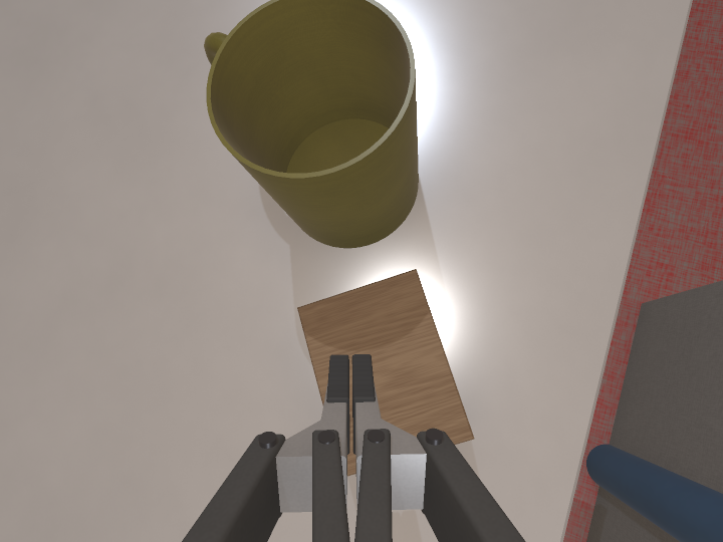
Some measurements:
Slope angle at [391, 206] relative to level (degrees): 90°
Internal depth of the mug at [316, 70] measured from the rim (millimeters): 93 mm
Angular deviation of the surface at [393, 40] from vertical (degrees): 0°
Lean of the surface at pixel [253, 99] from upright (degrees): 0°
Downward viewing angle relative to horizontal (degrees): 75°
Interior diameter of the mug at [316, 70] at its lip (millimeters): 79 mm
